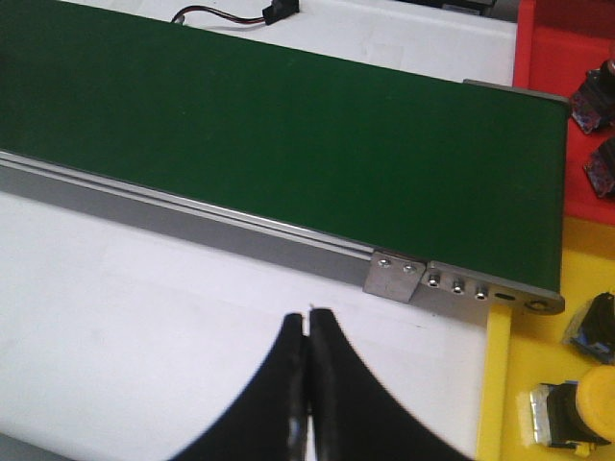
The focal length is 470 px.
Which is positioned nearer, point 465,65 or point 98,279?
point 98,279

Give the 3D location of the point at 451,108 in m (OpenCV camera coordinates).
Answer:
(0.107, -0.081, 0.345)

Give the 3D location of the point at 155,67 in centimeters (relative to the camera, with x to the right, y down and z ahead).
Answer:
(-11.4, -11.6, 36.4)

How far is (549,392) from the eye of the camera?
0.291 m

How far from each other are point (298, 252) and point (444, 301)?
0.375 ft

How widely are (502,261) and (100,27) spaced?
13.76 inches

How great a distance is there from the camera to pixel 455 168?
320 mm

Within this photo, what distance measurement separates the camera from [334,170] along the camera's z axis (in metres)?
0.319

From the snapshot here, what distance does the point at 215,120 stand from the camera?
339mm

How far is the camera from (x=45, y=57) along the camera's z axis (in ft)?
1.212

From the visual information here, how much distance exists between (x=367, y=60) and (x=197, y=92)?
0.189 m

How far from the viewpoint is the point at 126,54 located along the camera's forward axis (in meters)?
0.370

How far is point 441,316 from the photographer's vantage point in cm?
34.2

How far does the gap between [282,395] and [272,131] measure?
274 millimetres

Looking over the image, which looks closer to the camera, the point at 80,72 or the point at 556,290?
the point at 556,290

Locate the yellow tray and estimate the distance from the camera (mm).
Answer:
(519, 383), 317 mm

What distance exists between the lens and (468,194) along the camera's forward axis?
0.310m
